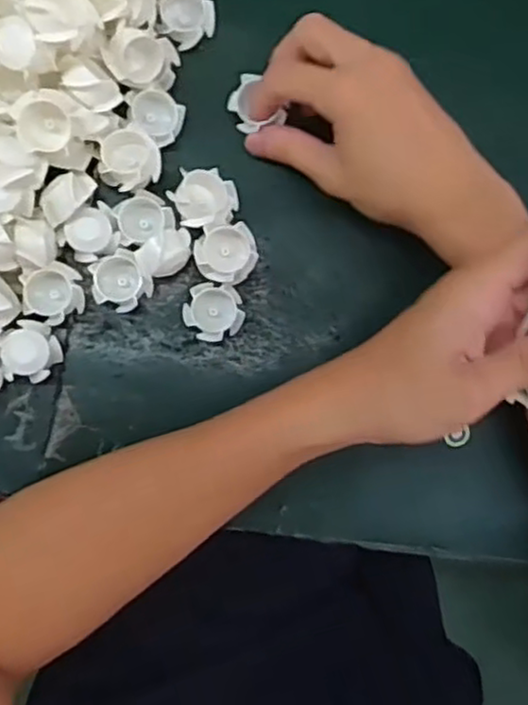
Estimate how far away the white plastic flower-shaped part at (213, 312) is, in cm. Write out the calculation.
Edge pixels: (182, 312), (245, 312)
True span ≈ 3.5 cm
Apparent span = 245 − 182 = 63 px
Focal length ≈ 690 px
Depth = focal length × true span ÷ apparent span = 690 × 3.5 ÷ 63 = 38.3 cm
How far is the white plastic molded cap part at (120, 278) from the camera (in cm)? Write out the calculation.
Edge pixels: (99, 259), (137, 306)
True span ≈ 3.3 cm
Apparent span = √((137 − 99)² + (306 − 259)²) = 60 px
Depth = focal length × true span ÷ apparent span = 690 × 3.3 ÷ 60 = 38.0 cm
